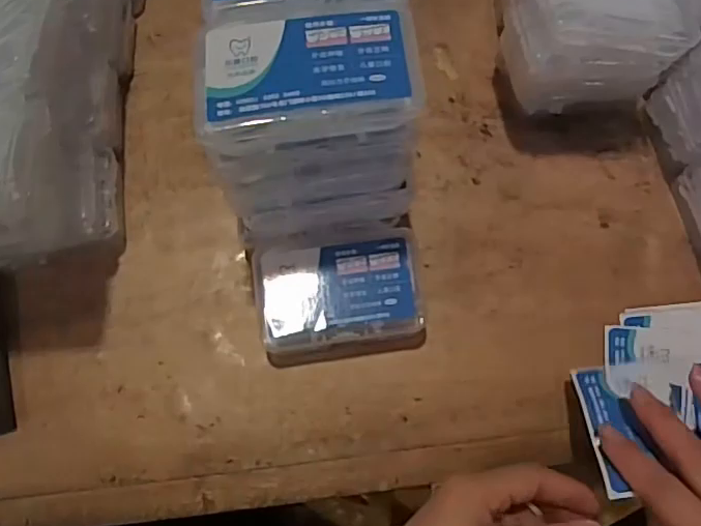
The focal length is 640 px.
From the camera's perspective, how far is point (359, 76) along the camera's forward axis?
0.218 meters

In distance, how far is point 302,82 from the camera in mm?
215

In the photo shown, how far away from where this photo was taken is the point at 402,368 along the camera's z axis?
0.319 metres

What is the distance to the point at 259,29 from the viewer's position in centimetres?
22.1

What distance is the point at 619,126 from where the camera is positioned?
37.0 cm

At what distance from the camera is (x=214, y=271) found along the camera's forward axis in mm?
327

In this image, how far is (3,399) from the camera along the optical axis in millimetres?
301

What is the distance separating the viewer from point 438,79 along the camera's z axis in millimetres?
367
